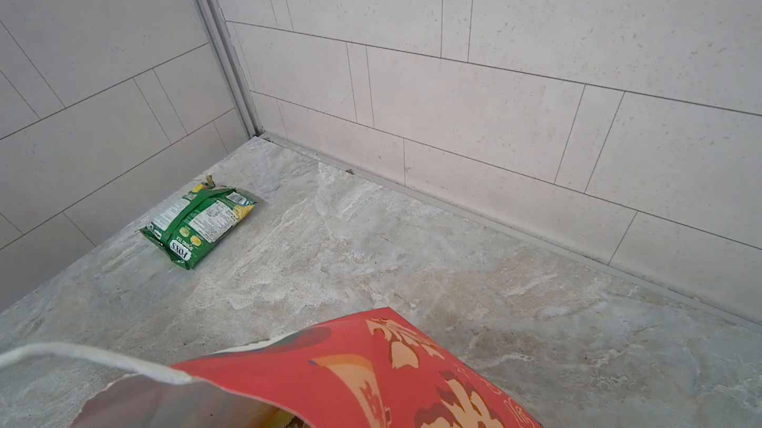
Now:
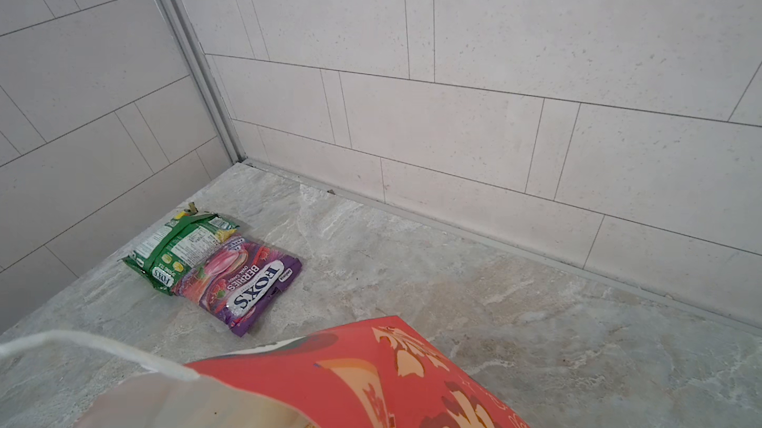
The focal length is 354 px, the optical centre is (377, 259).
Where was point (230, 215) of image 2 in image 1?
[247, 191]
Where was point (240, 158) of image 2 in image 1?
[257, 131]
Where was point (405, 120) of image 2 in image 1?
[433, 101]
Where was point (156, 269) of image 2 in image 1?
[174, 242]
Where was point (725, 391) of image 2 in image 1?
[752, 400]
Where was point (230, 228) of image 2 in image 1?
[248, 205]
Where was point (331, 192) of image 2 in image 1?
[350, 172]
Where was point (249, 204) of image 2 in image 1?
[267, 180]
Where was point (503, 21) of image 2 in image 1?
out of view
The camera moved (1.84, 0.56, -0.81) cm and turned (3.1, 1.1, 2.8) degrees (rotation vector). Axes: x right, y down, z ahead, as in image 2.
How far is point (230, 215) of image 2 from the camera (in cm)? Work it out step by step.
Match in image 1: (247, 191)
Lens distortion: small
Without the rotation = (247, 191) rotated by (-3.1, -1.1, -2.8) degrees = (238, 217)
Parallax in x = 238 − 230 = 8 px, too small to triangulate
Depth by eye ≈ 65.8 cm
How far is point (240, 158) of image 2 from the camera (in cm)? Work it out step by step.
Match in image 1: (257, 131)
Lens distortion: small, but non-square pixels can throw off triangulation
Depth by eye ≈ 83.6 cm
